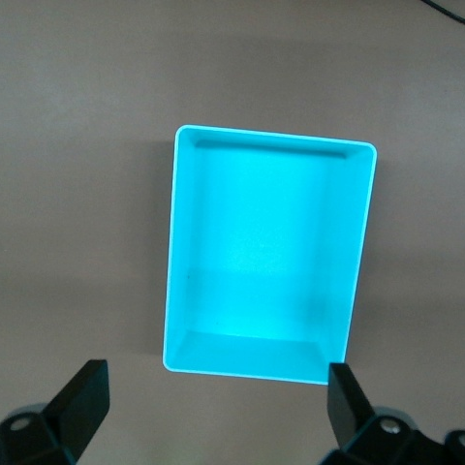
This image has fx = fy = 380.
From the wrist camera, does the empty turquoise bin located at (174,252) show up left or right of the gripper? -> Left
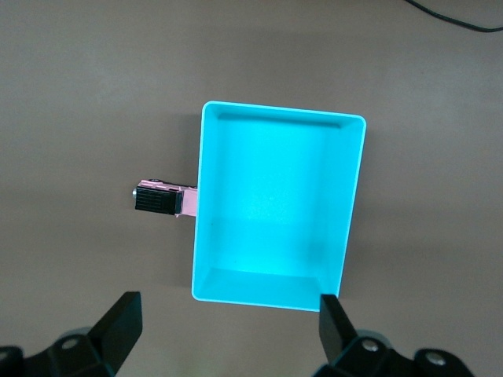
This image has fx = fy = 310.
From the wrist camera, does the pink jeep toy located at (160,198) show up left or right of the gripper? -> Left
